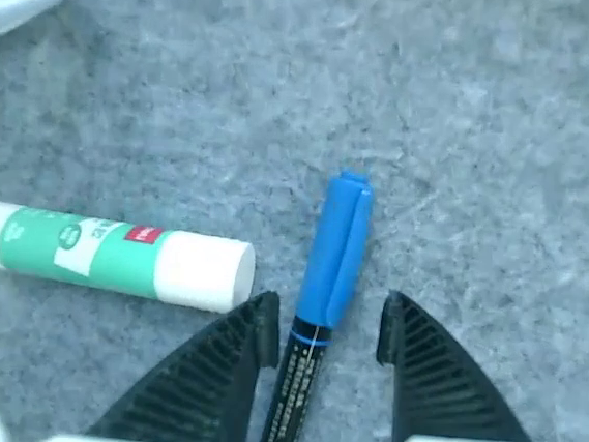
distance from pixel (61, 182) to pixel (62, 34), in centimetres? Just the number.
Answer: 5
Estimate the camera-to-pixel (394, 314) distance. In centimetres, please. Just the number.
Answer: 12
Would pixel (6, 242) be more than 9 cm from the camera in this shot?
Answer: Yep.
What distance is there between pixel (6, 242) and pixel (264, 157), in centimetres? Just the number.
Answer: 8
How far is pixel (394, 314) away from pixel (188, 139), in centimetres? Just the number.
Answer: 8
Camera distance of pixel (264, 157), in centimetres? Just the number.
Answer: 14
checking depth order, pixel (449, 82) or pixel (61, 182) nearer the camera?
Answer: pixel (449, 82)
